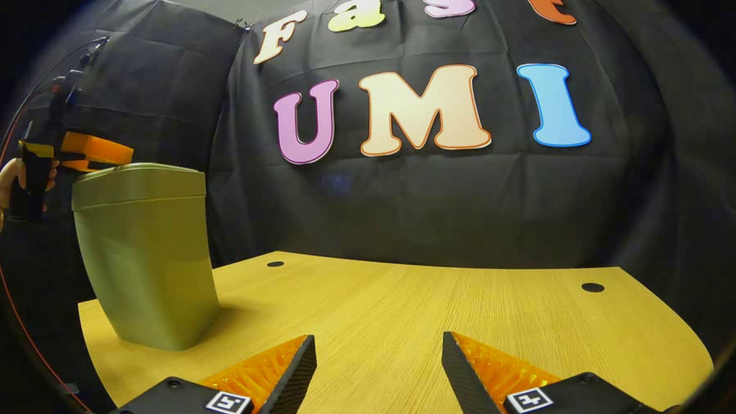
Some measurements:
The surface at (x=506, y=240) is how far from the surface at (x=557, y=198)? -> about 19.2 cm
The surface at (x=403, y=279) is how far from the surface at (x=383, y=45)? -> about 84.0 cm
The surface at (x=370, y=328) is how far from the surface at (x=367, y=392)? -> about 16.1 cm
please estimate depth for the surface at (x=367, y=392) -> about 21.2 cm
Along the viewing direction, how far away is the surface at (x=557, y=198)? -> about 52.7 cm
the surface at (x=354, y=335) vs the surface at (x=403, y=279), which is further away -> the surface at (x=403, y=279)
